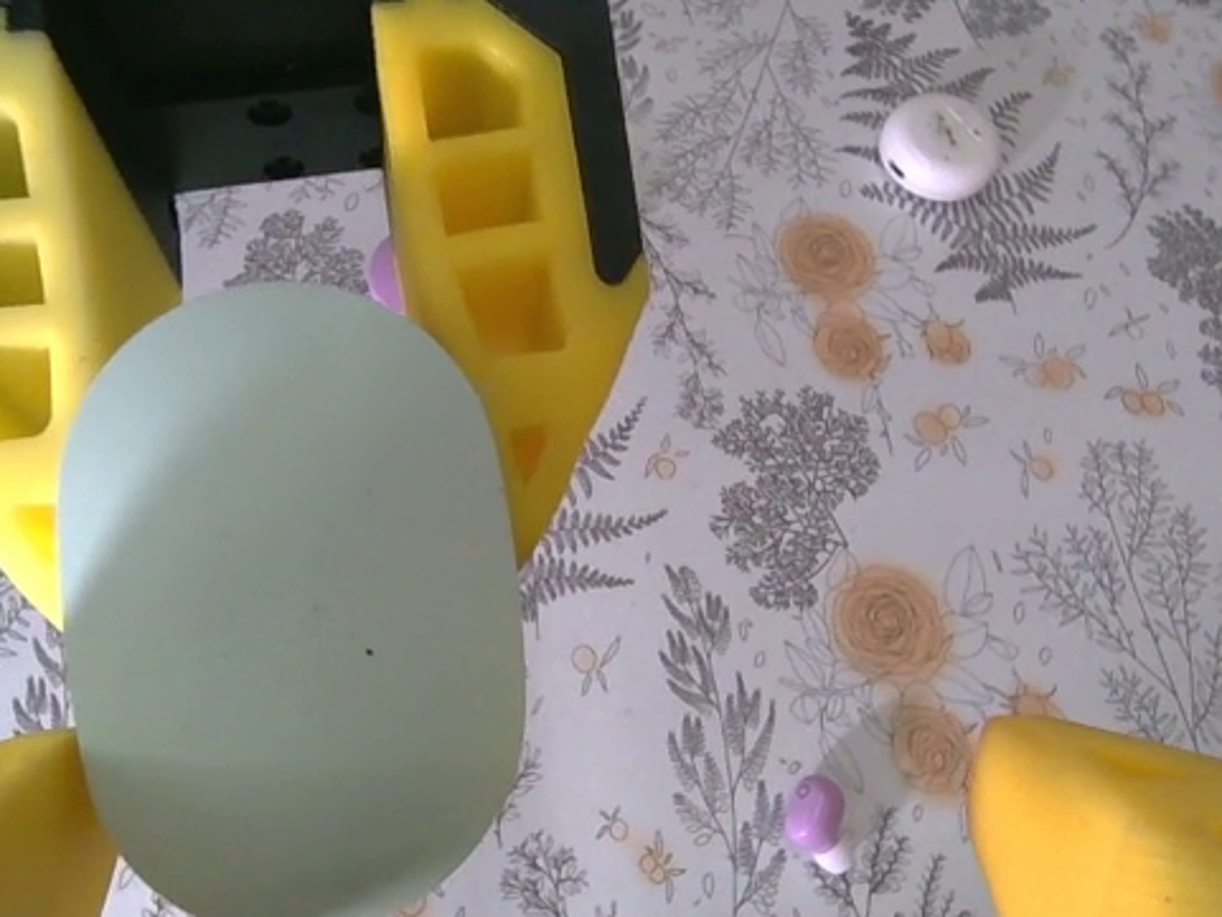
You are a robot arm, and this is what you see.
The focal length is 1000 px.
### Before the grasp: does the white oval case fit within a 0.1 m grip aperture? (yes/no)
yes

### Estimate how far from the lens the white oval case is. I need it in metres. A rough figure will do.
It's about 0.40 m away.

